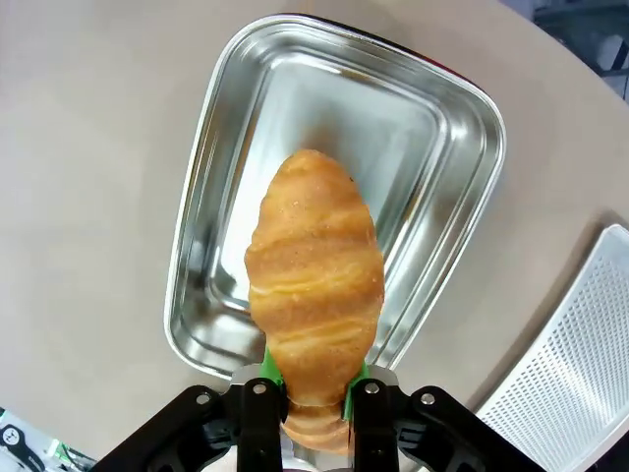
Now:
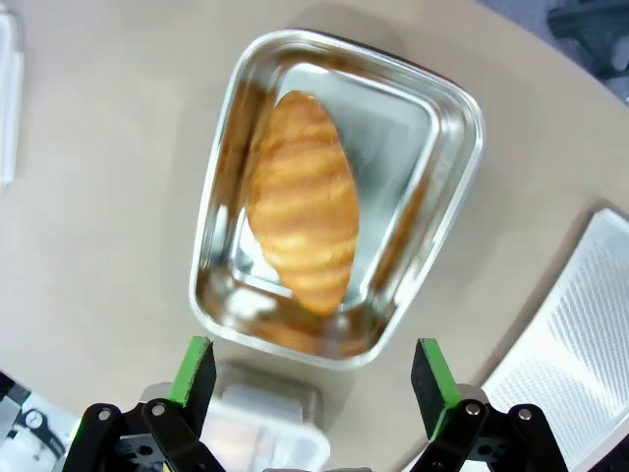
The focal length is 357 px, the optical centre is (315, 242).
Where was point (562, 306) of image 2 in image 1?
[565, 323]
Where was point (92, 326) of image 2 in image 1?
[63, 347]
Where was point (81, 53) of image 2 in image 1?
[44, 47]
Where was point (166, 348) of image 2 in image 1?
[142, 372]
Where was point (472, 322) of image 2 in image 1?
[472, 341]
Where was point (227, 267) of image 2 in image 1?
[205, 292]
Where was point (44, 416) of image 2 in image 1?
[21, 432]
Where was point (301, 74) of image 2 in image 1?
[291, 66]
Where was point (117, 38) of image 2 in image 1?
[83, 29]
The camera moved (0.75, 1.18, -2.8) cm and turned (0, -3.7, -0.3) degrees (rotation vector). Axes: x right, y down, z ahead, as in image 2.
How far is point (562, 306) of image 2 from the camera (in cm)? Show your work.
Match in image 1: (565, 323)
Lens distortion: too large to triangulate
Estimated depth ~ 25.7 cm
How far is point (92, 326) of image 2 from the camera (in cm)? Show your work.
Match in image 1: (63, 347)
Lens distortion: too large to triangulate
Estimated depth ~ 31.0 cm
